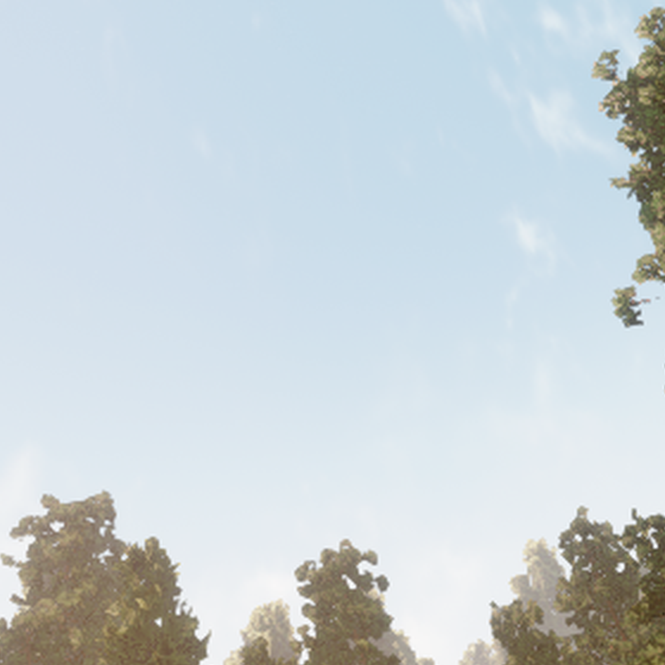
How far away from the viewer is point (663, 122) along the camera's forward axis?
151 feet

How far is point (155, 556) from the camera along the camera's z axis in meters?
54.4

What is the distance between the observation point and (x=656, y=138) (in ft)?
155

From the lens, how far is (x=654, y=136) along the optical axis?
4751 centimetres

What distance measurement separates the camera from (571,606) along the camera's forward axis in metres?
52.3

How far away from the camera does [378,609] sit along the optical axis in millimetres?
49028

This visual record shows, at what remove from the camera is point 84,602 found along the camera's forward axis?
6010 cm

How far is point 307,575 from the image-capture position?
183 feet
